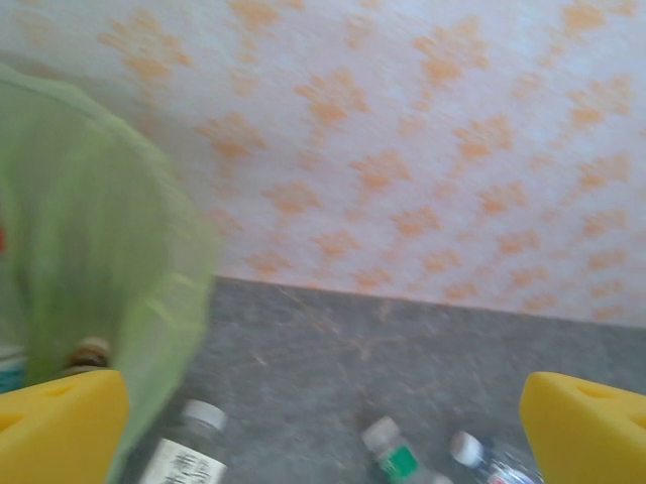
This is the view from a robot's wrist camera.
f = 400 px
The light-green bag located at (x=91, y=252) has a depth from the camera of 31.0 centimetres.
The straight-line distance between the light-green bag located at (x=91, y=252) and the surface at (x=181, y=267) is 15.5 centimetres.
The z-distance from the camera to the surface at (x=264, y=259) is 49.9 centimetres.
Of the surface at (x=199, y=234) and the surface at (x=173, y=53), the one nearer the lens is the surface at (x=199, y=234).
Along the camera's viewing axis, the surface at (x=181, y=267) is 20.0 centimetres out.
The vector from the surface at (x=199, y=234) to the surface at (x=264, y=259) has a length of 26.2 centimetres.
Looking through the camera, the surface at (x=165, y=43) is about 27.8 centimetres away.
